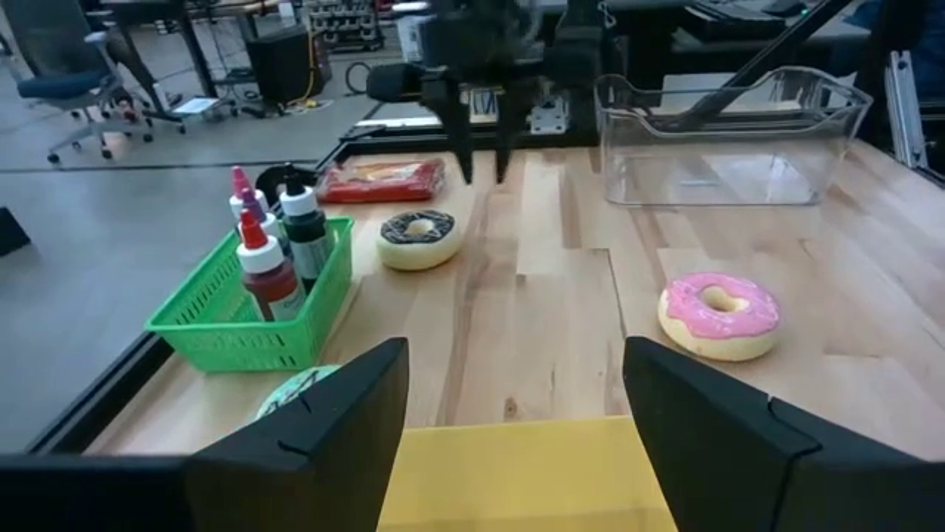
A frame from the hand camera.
> By how much should the gripper move forward to bring its tips level with the white cap at 263,259?
(A) 20.2 centimetres (B) 12.4 centimetres
A
> Looking at the image, is the white cap at 263,259 situated on the gripper's left or right?
(A) right (B) left
B
